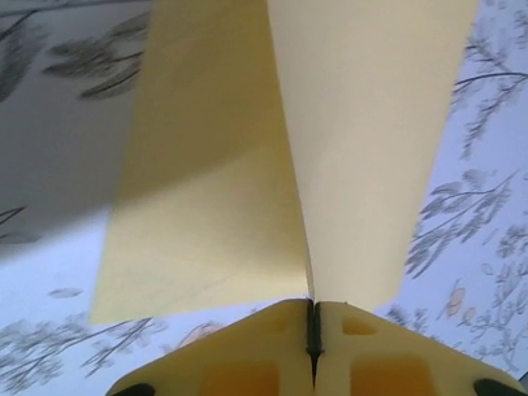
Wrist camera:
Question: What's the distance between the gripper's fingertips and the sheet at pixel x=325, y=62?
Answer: The fingertips are 67 mm from the sheet at pixel x=325, y=62.

